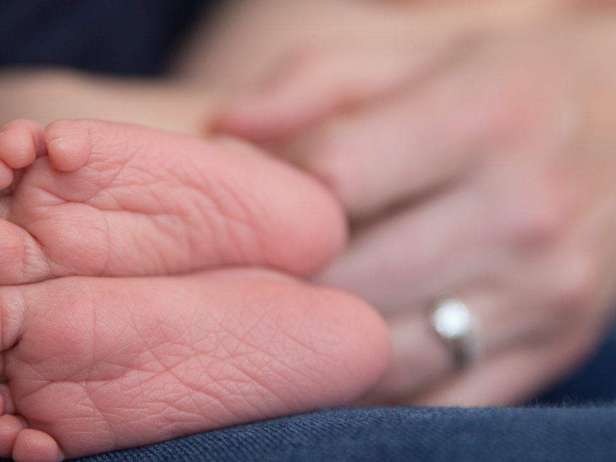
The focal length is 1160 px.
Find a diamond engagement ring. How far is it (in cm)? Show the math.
Pixel: (456, 329)
Opposite edges: (440, 300), (473, 363)
Apparent size = √((473 − 440)² + (363 − 300)²) = 71 px
Actual size ≈ 1.4 cm
Depth = focal length × actual size / apparent size = 1160 × 1.4 / 71 = 22.9 cm
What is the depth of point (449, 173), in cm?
22.9
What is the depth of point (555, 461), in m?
0.15
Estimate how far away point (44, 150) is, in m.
0.17
